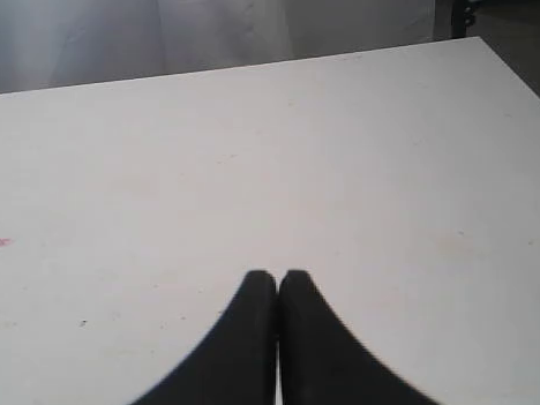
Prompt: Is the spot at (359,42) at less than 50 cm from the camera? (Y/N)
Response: N

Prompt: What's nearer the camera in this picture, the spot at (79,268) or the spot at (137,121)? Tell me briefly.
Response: Should be the spot at (79,268).

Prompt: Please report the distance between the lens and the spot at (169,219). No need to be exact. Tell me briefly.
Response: Around 45 cm.

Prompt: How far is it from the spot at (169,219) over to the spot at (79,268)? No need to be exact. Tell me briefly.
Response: Roughly 8 cm in a straight line.

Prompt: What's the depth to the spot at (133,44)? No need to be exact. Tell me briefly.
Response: 79 cm, roughly.

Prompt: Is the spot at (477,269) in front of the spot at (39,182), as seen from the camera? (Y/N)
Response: Y

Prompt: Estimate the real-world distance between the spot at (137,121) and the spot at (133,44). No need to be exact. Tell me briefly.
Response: Roughly 24 cm.

